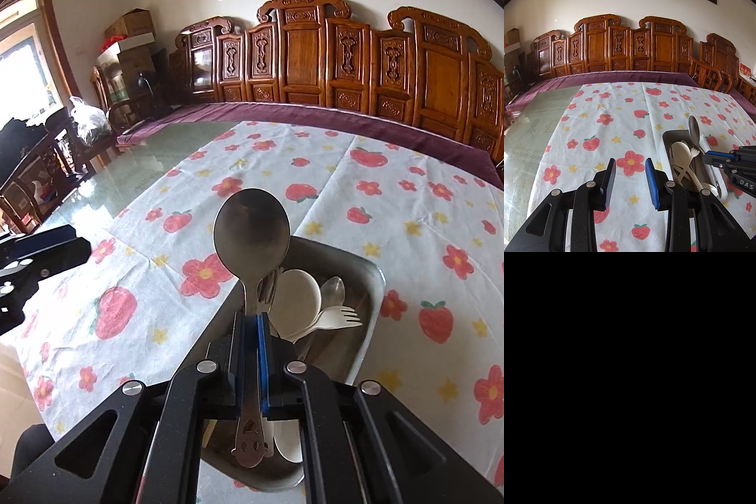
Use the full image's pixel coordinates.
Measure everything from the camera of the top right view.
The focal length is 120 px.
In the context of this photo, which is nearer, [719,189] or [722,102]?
[719,189]

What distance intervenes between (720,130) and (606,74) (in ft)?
3.328

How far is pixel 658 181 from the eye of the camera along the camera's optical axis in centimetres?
8.6

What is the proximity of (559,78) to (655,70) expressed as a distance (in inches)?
41.61

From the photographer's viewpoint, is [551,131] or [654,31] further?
[654,31]

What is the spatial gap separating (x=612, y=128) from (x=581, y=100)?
24.4 centimetres

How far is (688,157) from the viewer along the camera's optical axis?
257mm

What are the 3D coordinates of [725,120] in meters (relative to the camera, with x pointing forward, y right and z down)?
(0.409, 0.429, -0.029)

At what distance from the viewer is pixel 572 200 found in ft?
0.213

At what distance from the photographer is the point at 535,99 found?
56.2cm

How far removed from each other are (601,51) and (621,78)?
17.91 inches

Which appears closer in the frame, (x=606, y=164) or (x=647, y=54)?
(x=606, y=164)

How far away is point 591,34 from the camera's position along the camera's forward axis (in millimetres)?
951

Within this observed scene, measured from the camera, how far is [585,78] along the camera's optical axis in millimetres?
1003

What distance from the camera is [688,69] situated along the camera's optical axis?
44.16 inches

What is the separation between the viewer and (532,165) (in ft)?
0.836

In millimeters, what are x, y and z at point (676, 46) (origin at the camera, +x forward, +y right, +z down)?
(1000, 493, -867)

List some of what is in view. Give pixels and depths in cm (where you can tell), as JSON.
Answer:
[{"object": "tray", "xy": [672, 136], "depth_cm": 29.7}, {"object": "held spoon", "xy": [694, 128], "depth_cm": 17.5}, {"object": "tablecloth", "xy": [627, 120], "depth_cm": 39.6}, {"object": "glass-topped table", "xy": [534, 128]}]
